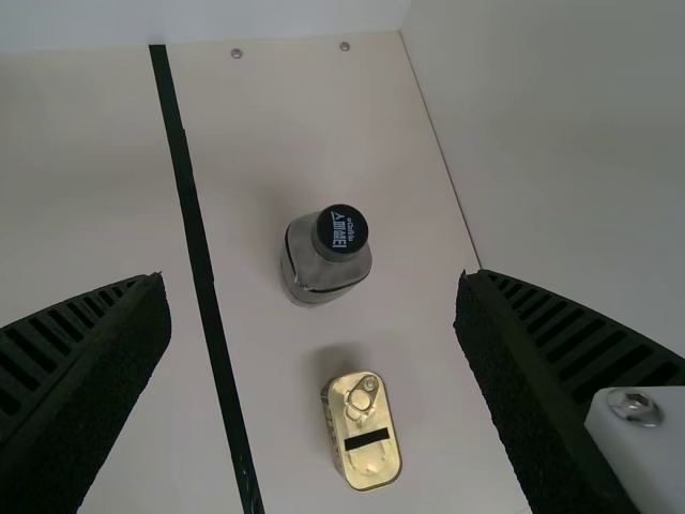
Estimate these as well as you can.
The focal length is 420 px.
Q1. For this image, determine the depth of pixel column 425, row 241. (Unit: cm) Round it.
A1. 50 cm.

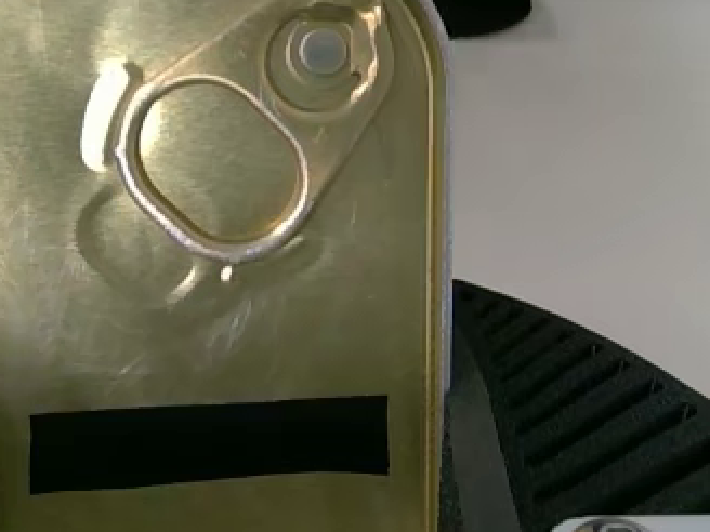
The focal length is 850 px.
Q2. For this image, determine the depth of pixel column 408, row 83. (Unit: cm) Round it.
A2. 9 cm.

